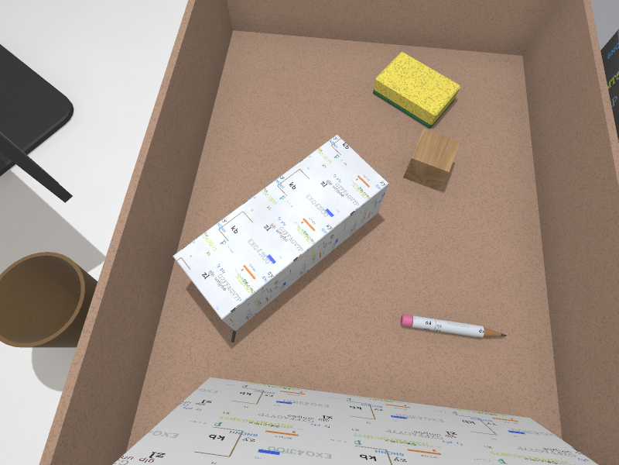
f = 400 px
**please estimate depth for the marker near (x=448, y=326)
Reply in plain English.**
Depth: 38.8 cm.

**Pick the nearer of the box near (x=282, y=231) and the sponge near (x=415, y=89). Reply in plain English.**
The box is nearer the lens.

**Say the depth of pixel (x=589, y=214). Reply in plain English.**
Pixel (x=589, y=214) sits about 35.9 cm away.

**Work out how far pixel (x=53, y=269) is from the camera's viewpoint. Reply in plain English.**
About 34.2 cm.

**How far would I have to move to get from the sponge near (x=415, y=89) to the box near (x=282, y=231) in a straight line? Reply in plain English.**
Approximately 25.1 cm.

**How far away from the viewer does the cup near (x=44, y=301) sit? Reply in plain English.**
It's roughly 35.9 cm from the lens.

